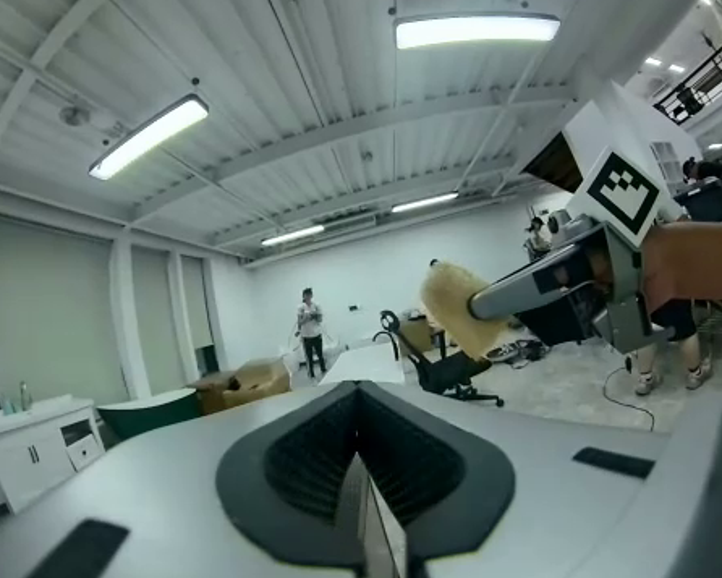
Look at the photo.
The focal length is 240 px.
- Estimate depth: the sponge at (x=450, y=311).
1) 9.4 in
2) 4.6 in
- 1
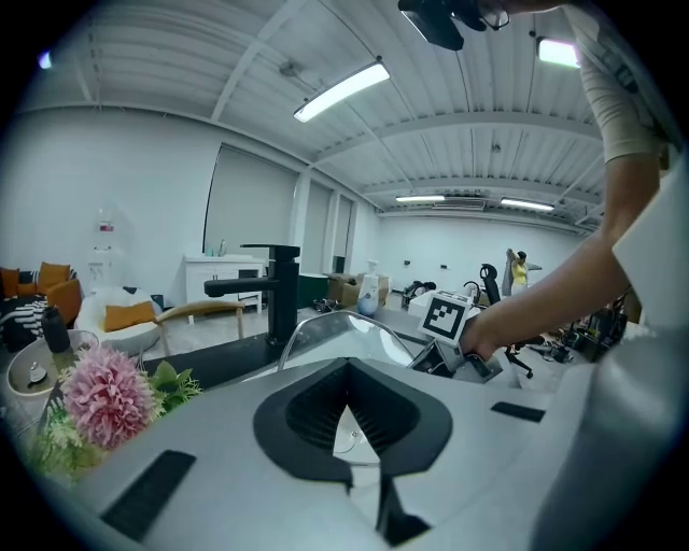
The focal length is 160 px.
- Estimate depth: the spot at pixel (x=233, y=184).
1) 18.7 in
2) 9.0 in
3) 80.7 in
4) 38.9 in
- 3
